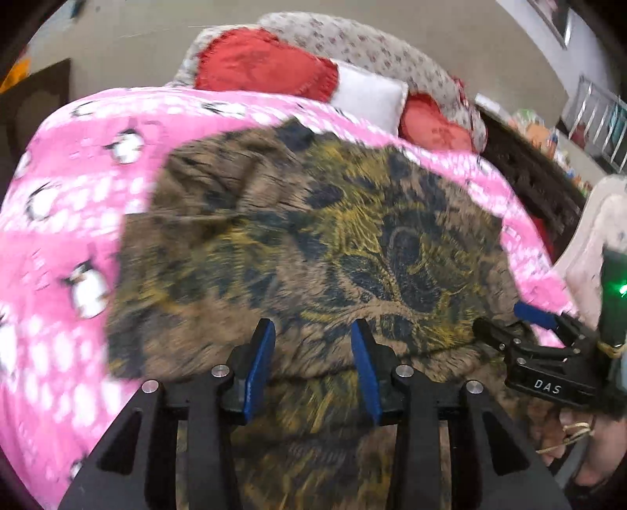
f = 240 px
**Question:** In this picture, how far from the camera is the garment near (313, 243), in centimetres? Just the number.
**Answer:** 17.6

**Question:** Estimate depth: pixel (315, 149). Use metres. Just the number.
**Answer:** 0.215

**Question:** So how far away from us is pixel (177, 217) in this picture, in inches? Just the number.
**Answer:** 5.8

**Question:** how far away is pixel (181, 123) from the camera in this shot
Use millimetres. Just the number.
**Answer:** 177

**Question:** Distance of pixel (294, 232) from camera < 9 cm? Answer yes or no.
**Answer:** no

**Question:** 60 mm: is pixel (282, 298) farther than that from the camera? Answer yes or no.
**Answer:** yes

